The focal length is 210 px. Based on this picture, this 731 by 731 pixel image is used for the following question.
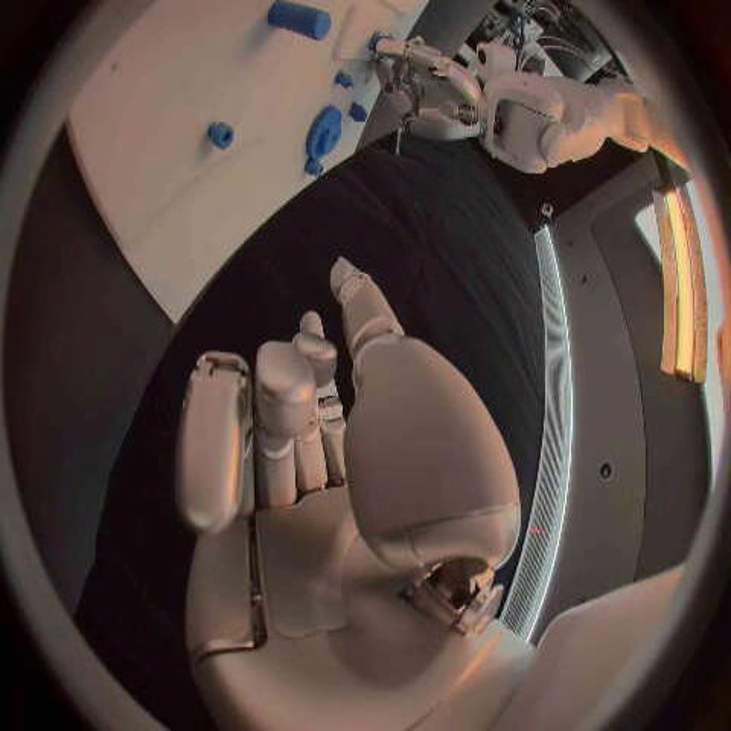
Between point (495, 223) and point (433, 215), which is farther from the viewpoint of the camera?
point (495, 223)

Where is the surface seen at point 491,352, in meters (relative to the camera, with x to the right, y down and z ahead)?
(0.634, -0.047, 0.872)

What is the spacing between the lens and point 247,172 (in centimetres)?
13.9

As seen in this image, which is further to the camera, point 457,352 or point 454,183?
point 454,183

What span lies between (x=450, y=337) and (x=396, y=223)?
45.0 cm

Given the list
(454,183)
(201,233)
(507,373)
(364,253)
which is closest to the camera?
(201,233)

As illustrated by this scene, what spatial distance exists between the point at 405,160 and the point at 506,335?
100.8 cm

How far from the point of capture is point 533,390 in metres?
0.997

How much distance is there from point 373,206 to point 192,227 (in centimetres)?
80.0

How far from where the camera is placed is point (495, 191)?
1555mm

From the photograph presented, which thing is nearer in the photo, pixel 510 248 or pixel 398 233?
pixel 398 233

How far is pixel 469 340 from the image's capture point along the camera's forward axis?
82.5cm

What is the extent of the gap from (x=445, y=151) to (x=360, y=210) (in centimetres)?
132.8

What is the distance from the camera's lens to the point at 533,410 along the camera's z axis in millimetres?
961

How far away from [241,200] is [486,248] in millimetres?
1392

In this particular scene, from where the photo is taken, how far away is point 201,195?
0.350 feet

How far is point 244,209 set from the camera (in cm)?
17.2

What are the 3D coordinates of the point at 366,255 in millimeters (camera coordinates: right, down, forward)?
(19, -312, 685)

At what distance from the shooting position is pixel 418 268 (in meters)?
0.779

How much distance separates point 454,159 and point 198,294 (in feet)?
6.677

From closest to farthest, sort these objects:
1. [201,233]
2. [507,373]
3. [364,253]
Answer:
[201,233] → [364,253] → [507,373]

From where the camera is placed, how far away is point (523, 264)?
4.425 ft

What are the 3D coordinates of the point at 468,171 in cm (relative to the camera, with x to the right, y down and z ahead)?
(96.5, -139.1, 135.6)
